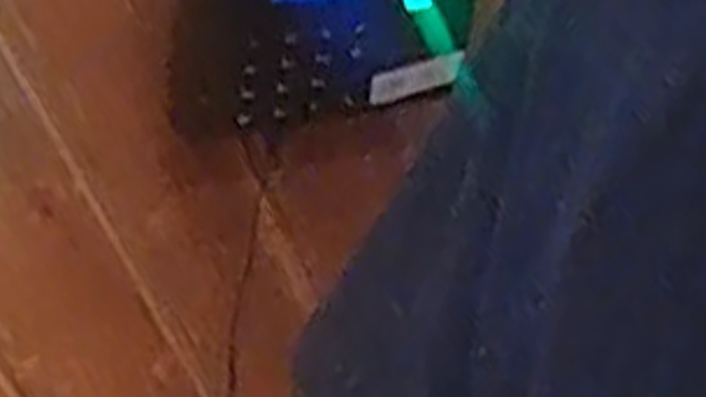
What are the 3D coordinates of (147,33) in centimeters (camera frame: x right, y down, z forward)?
(-10.5, -8.4, 72.6)

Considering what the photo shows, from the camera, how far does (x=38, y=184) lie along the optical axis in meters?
0.69

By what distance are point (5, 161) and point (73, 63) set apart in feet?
0.19

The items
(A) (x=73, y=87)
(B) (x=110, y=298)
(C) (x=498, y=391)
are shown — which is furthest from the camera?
(B) (x=110, y=298)

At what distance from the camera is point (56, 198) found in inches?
27.84

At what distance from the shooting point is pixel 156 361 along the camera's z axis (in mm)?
796

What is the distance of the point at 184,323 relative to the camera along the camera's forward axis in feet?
2.59

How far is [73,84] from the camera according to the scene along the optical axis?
0.69 metres

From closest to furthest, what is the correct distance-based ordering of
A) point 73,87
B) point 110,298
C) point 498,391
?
point 498,391, point 73,87, point 110,298

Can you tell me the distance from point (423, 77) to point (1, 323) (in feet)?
0.86

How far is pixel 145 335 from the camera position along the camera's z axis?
2.579 ft

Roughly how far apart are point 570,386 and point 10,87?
0.34 m

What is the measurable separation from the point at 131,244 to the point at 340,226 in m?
0.12

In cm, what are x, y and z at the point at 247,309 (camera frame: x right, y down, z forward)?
(-6.0, 6.3, 80.5)

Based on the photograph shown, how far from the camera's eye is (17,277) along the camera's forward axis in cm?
71.3

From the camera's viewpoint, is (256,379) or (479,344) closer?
(479,344)

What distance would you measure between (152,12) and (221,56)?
42mm

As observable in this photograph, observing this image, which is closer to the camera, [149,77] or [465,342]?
[465,342]

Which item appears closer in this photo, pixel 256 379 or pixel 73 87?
pixel 73 87

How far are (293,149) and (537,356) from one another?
1.110 ft

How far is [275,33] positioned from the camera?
2.322 feet

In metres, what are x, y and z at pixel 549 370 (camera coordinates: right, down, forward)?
(0.060, 0.052, 0.431)

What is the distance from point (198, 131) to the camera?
729 millimetres
